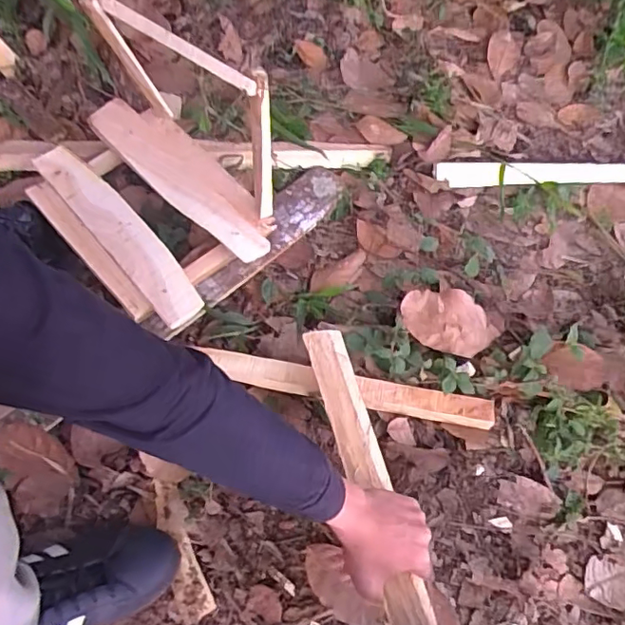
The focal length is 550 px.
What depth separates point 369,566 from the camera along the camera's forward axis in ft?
1.880

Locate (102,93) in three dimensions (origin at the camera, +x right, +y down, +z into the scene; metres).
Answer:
(-0.362, -0.376, 0.952)

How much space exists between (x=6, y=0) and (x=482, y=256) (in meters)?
0.902

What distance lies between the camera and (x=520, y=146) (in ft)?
3.313

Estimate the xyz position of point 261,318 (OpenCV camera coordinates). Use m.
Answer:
(-0.075, 0.009, 0.820)

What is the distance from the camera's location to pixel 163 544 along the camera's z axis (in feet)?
2.102

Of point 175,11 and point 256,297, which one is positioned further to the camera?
point 175,11

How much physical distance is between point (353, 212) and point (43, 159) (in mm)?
490

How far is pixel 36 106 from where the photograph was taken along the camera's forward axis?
920 mm

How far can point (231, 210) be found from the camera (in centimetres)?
83.0

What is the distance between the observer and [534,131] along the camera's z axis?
103.7 cm

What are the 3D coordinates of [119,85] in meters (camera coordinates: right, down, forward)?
(-0.334, -0.392, 0.957)

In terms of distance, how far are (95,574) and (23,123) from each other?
706 mm

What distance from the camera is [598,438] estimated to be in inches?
28.62

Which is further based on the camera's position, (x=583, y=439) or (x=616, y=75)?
(x=616, y=75)

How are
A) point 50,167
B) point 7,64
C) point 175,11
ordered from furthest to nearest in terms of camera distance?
1. point 175,11
2. point 7,64
3. point 50,167

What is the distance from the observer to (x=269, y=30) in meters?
1.075

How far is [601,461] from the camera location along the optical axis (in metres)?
0.727

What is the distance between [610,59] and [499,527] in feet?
3.020

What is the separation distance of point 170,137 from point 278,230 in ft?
0.736

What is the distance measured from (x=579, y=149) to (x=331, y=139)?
0.458 m

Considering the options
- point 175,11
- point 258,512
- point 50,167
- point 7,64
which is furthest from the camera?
point 175,11

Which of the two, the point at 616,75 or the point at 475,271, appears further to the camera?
the point at 616,75
